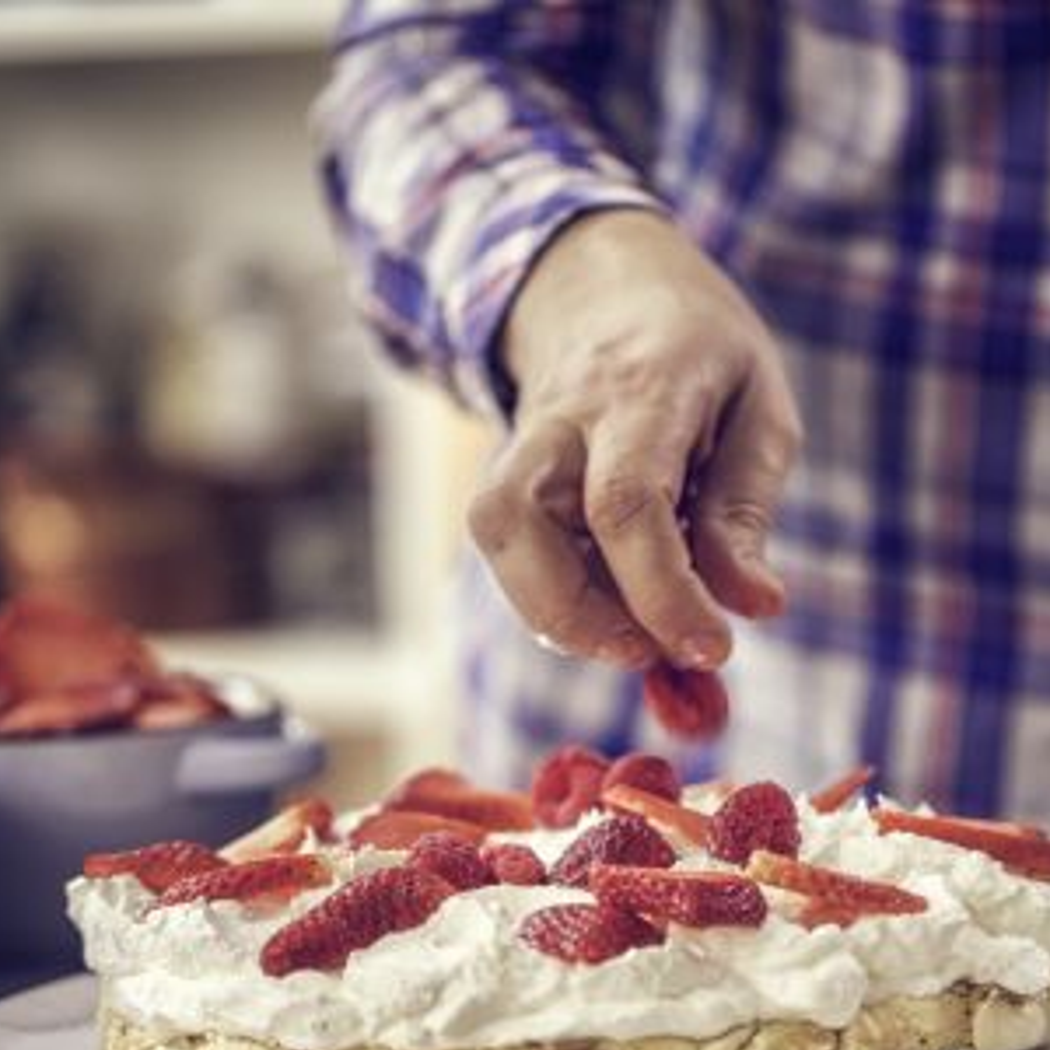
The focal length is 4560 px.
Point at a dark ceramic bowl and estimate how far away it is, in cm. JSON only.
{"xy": [68, 820], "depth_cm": 126.8}
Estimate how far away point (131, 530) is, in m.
2.235
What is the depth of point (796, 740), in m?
1.626
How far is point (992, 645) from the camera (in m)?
1.593
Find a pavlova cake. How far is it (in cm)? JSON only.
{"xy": [579, 953], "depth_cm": 107.4}
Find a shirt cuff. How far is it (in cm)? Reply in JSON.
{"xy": [512, 264], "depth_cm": 134.5}
